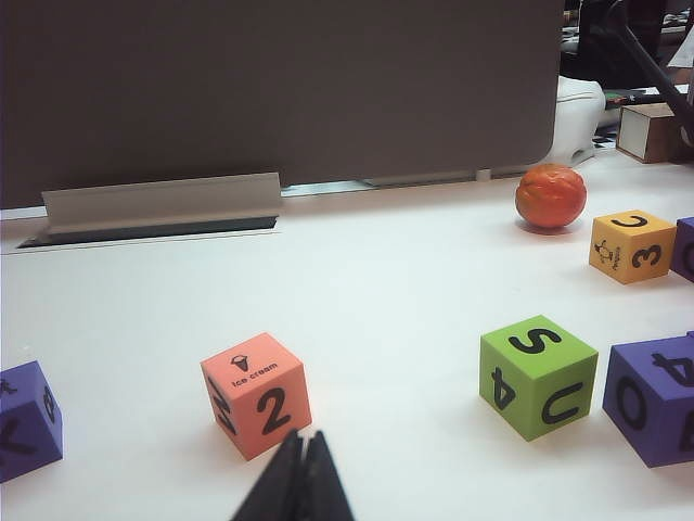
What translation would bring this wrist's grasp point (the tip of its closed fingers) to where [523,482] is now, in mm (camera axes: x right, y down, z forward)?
(106, 90, 187)

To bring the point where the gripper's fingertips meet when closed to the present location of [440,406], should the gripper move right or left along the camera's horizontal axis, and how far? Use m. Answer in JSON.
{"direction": "right", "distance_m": 0.070}

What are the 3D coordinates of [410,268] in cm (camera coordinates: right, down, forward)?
(6.2, 1.1, 53.4)

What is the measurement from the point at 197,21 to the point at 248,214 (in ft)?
0.880

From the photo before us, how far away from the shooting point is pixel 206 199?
0.752 metres

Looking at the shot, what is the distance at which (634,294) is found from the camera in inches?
17.61

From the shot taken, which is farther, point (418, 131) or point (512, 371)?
point (418, 131)

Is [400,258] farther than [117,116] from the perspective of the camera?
No

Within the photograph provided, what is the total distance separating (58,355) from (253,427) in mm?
245

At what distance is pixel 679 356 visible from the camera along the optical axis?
0.291 meters

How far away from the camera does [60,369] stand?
42.6 centimetres

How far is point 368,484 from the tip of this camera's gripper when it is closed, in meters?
0.218

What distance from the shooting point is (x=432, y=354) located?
39.7 centimetres

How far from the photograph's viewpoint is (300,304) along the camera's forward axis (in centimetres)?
48.6

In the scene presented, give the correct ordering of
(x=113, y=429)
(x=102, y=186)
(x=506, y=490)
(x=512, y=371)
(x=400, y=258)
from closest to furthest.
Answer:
1. (x=506, y=490)
2. (x=512, y=371)
3. (x=113, y=429)
4. (x=400, y=258)
5. (x=102, y=186)

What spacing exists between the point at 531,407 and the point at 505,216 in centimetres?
38.3

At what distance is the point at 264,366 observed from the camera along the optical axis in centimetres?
31.9

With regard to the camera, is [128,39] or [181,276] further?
[128,39]

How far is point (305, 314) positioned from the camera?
0.468m

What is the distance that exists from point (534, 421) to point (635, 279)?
0.239 metres

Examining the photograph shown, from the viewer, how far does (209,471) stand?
0.311 meters

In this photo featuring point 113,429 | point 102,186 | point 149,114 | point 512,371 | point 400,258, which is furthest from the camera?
point 102,186

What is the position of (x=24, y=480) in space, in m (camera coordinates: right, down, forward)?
(-0.212, 0.143, 0.318)

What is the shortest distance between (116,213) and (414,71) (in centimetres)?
49.6

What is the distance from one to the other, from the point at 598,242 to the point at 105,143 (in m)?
0.689

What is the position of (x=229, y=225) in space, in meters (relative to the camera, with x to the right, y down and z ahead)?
(-0.177, -0.048, 0.706)

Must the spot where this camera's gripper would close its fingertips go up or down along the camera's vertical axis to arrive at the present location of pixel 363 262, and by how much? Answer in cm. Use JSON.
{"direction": "up", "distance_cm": 3.4}
